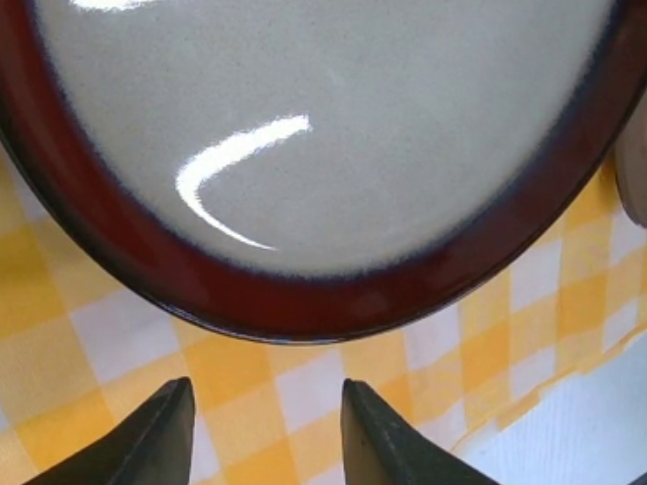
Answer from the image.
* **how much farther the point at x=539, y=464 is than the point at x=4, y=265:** 176 mm
